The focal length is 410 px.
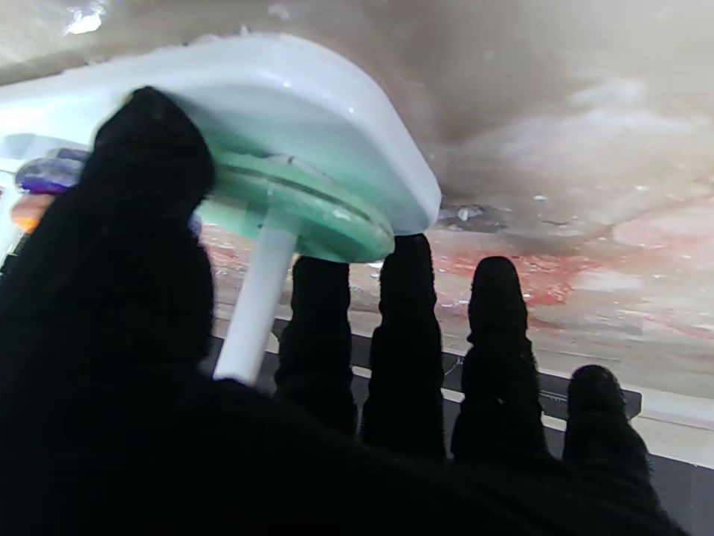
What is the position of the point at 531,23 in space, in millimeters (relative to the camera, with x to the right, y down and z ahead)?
(28, -39, 61)

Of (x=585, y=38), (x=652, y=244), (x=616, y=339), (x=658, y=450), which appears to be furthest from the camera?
(x=658, y=450)

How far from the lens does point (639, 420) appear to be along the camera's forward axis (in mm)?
417

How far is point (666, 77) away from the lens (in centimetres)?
6.4

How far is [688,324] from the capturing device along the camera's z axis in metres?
0.212

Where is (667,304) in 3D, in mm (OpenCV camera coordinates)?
(154, 18, 188)

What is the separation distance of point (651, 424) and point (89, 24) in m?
0.539

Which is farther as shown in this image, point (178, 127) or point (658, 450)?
point (658, 450)

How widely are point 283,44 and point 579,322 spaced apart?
272 millimetres

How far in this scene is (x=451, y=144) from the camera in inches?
3.87

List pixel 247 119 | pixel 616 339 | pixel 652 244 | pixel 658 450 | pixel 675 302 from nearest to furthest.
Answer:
pixel 247 119 < pixel 652 244 < pixel 675 302 < pixel 616 339 < pixel 658 450

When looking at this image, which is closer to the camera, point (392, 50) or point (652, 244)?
point (392, 50)

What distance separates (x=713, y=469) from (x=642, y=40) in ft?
1.624

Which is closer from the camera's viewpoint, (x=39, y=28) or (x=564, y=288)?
(x=39, y=28)

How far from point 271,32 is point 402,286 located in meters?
0.085

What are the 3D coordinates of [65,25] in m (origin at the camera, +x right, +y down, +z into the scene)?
(-0.062, -0.052, 0.091)

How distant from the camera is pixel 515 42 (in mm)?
65

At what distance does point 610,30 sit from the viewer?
0.059 meters

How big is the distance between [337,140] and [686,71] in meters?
0.062

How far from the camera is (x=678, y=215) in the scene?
106mm

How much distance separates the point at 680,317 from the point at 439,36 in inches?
8.62

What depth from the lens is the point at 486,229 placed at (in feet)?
0.480

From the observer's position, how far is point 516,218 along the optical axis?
0.430 feet
